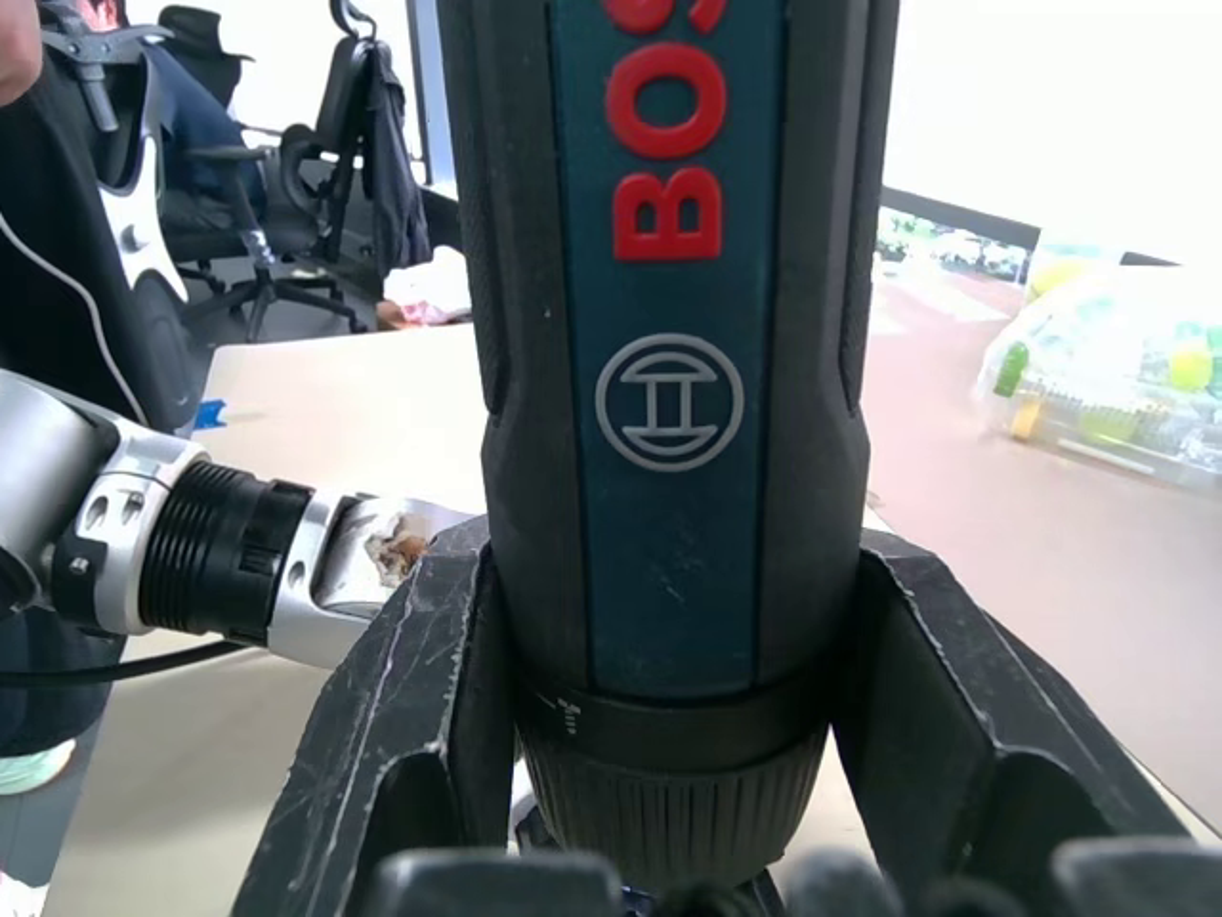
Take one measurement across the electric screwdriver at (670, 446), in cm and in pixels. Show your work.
True span ≈ 3.4 cm
Edge pixels: (485, 446), (867, 446)
Apparent span = 867 - 485 = 382 px
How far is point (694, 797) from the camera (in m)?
0.075
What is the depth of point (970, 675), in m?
0.061
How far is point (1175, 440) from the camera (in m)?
0.468
